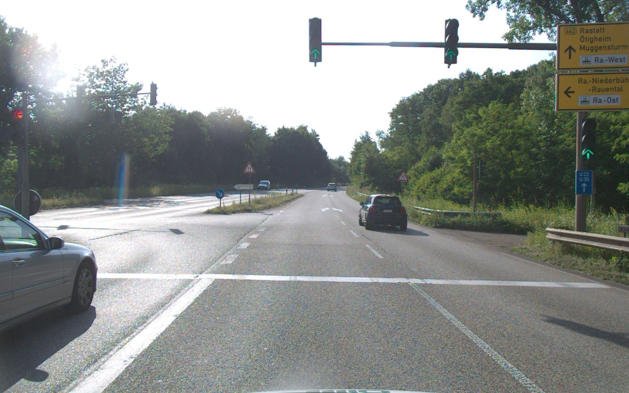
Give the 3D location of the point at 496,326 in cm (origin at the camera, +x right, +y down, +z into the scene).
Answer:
(206, 148, 619)

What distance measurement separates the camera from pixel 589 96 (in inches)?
563

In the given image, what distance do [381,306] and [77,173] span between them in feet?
186

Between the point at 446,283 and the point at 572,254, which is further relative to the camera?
the point at 572,254

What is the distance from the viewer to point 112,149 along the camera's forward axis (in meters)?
57.4

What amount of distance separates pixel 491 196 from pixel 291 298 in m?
34.2

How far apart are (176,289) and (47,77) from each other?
44792 millimetres

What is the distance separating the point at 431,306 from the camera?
7.30 m

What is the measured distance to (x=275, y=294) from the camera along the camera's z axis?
784 centimetres

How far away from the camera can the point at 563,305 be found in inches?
298

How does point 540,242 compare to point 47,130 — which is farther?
point 47,130

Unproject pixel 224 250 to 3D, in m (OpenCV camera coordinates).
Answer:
(-2.40, 1.38, 13.39)

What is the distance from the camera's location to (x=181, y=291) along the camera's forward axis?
7981mm

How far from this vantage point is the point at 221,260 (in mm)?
11398

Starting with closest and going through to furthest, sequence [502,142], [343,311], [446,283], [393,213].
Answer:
[343,311] → [446,283] → [393,213] → [502,142]

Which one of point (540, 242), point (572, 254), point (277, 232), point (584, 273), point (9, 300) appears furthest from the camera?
point (277, 232)

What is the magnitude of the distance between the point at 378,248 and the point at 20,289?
34.8ft

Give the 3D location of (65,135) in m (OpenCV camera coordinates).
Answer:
(-23.45, -5.08, 48.72)

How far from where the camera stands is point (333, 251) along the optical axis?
13.9 meters

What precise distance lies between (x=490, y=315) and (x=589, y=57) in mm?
10332

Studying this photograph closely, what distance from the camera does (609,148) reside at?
3320 cm

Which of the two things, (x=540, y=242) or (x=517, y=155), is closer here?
(x=540, y=242)

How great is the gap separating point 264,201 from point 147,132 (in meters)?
18.9
